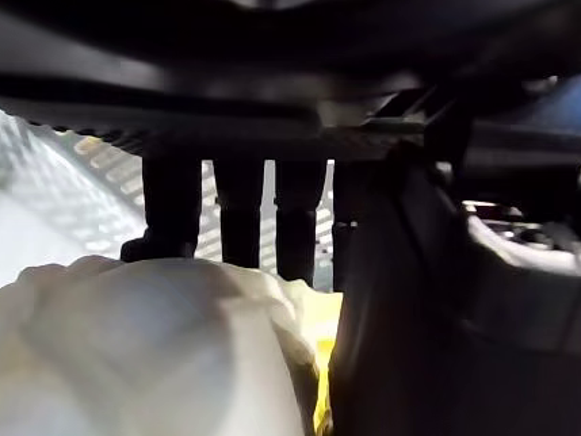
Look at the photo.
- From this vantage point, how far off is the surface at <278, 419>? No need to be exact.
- 0.08 m
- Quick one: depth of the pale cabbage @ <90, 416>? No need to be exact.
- 0.07 m
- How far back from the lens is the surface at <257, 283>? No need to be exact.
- 0.10 m
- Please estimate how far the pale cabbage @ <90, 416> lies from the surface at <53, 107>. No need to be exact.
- 0.05 m
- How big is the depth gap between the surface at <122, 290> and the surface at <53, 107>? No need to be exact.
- 0.03 m
